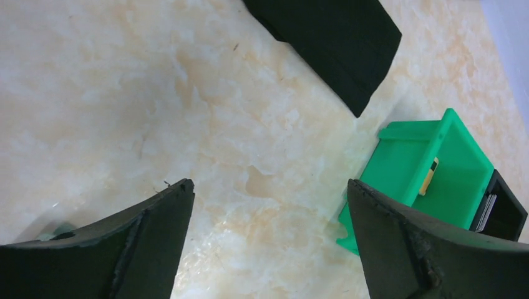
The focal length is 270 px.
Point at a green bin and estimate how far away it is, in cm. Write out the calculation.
Location: (419, 140)
Opposite edges: (378, 135), (488, 182)
Size in the image = √((488 - 378)² + (182 - 135)²) = 120 px
Actual size ≈ 14.0 cm
Depth = focal length × actual size / size in the image = 270 × 14.0 / 120 = 31.5 cm
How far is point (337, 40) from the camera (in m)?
0.29
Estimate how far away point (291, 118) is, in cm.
28.5
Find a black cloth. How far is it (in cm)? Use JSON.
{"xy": [342, 34], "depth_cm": 29.4}
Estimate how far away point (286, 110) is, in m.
0.28
